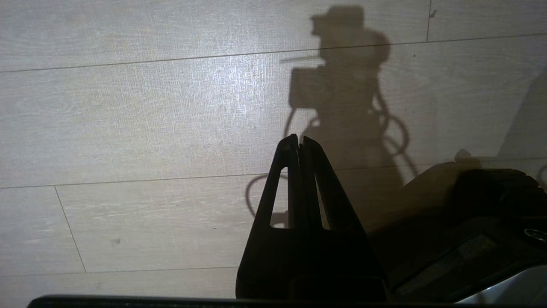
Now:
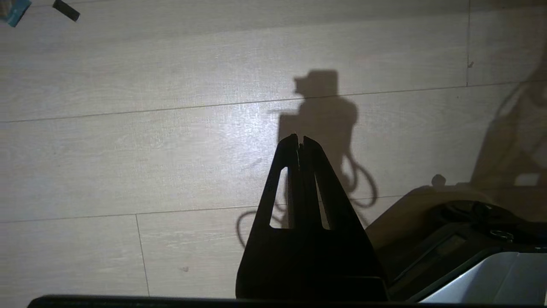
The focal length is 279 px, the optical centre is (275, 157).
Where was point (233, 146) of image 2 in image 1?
[152, 112]
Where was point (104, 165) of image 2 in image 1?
[7, 132]
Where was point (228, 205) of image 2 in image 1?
[154, 177]
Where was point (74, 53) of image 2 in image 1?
out of view
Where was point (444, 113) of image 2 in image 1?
[397, 76]
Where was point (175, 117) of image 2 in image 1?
[80, 77]
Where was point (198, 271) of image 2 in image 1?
[130, 243]
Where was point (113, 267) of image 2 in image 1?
[41, 238]
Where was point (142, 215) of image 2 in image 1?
[62, 187]
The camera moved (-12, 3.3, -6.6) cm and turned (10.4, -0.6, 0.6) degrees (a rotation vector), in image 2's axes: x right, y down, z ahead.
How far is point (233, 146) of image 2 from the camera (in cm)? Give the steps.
Same point in image 1: (152, 112)
Lens distortion: small
Corrected for the turn = (152, 112) rotated by (-10.4, 0.6, -0.6) degrees = (157, 164)
Shift in x = 157 - 233 = -76 px
Pixels from centre = 157 - 275 = -118 px
Depth = (focal length * move right - pixels from centre * move ahead) / shift = (279 * (-12) - (-118) * (-6.6)) / (-76) = (-3348 - 778.8) / (-76) = -4126.8 / (-76) = 54.3 cm
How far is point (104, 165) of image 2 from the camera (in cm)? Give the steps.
Same point in image 1: (7, 132)
Lens distortion: small
Corrected for the turn = (7, 132) rotated by (-10.4, 0.6, -0.6) degrees = (12, 186)
Shift in x = 12 - 104 = -92 px
Pixels from centre = 12 - 275 = -263 px
Depth = (focal length * move right - pixels from centre * move ahead) / shift = (279 * (-12) - (-263) * (-6.6)) / (-92) = (-3348 - 1735.8) / (-92) = -5083.8 / (-92) = 55.3 cm
